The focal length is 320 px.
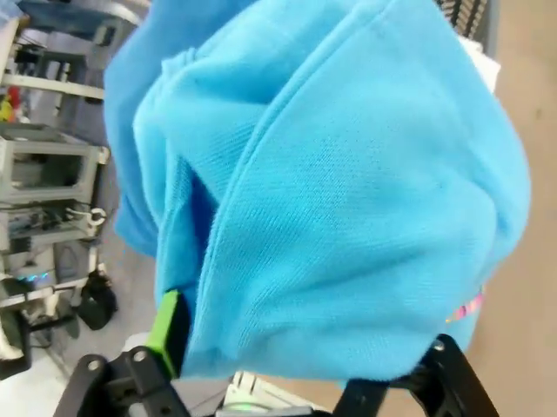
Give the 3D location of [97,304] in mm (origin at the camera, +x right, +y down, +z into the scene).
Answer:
(-1159, 572, 1746)

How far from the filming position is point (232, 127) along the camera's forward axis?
7.4 cm

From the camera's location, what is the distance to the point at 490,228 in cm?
7.8

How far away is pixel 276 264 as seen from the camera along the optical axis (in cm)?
8.0

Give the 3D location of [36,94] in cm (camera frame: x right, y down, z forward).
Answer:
(-246.5, -123.8, 237.3)

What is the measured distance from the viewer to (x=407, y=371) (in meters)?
0.080

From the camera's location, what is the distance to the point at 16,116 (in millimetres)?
2322

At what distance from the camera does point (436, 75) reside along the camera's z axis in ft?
0.253

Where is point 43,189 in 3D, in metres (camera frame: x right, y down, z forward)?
(-1.386, -0.152, 1.502)

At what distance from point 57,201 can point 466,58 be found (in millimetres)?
2203

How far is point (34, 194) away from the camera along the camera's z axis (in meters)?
1.436

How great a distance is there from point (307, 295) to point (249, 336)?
2.3cm

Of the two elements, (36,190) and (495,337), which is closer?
(495,337)

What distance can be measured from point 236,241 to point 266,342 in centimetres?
3.3

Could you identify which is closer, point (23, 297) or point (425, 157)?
point (425, 157)

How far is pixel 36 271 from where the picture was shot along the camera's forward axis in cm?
190.4

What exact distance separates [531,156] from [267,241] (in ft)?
1.002

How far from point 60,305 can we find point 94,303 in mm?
637

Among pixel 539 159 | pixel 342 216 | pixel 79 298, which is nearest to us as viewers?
pixel 342 216

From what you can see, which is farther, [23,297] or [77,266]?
[77,266]

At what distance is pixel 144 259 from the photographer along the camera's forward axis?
170.5 centimetres

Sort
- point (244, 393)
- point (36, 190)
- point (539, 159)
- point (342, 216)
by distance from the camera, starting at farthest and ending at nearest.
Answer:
point (36, 190), point (244, 393), point (539, 159), point (342, 216)

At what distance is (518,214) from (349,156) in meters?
0.065
